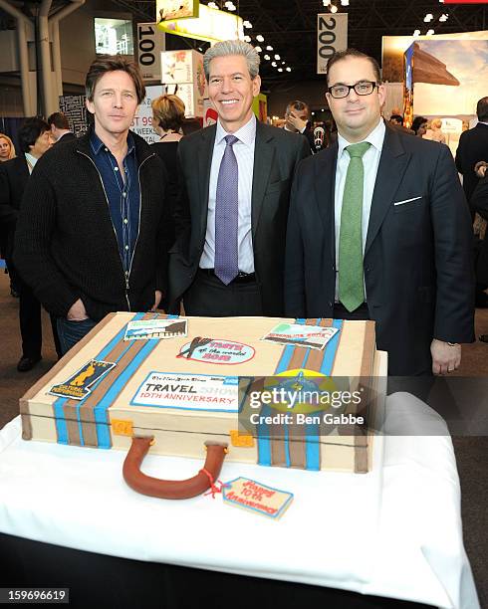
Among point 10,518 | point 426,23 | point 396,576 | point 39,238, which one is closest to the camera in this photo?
point 396,576

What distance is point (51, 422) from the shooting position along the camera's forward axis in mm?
1022

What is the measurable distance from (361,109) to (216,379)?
1135mm

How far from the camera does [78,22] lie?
16.0 m

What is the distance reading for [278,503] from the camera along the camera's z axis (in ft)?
2.85

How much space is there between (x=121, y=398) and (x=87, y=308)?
105cm

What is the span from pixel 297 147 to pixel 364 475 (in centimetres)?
155

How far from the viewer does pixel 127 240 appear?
1.98 meters

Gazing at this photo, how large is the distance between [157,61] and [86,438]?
1102 centimetres

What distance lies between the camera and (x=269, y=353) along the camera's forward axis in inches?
45.4

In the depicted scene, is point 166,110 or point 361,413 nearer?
point 361,413

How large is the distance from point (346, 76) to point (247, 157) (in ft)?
1.65

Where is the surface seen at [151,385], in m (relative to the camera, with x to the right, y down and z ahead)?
(-0.15, 0.13, 1.03)

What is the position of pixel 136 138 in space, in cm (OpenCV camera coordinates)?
(-35, -55, 207)

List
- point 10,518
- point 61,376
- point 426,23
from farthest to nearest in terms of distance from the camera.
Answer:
point 426,23 > point 61,376 > point 10,518

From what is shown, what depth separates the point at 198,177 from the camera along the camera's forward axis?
224 centimetres

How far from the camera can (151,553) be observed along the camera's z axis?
0.84 m

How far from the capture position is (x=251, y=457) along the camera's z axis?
3.18 ft

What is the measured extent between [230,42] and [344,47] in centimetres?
901

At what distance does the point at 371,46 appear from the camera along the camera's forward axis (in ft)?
89.9

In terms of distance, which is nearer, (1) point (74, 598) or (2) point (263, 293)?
(1) point (74, 598)

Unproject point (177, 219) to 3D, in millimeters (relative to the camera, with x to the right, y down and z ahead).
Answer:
(-248, -318, 2355)
